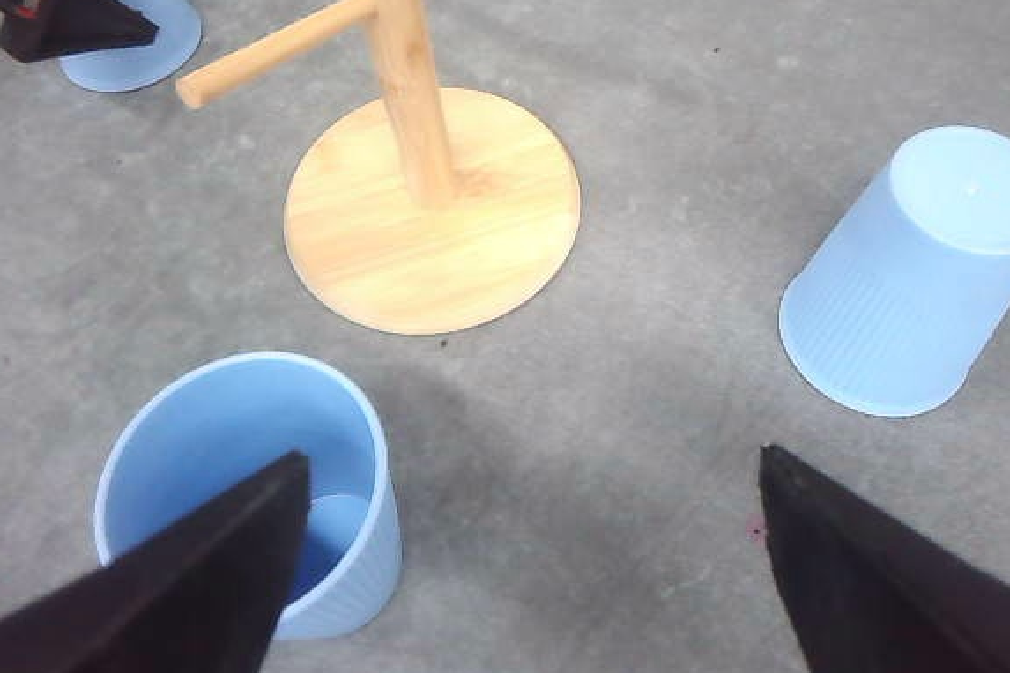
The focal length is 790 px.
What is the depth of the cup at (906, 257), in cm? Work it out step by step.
True span: about 6.8 cm
Edge pixels: (847, 211), (994, 326)
Apparent span = sqrt((994 - 847)^2 + (326 - 211)^2) = 187 px
Depth = focal length * true span / apparent span = 790 * 6.8 / 187 = 28.7 cm
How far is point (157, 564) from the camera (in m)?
0.088
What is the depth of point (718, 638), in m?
0.304
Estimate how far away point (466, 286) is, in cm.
37.6
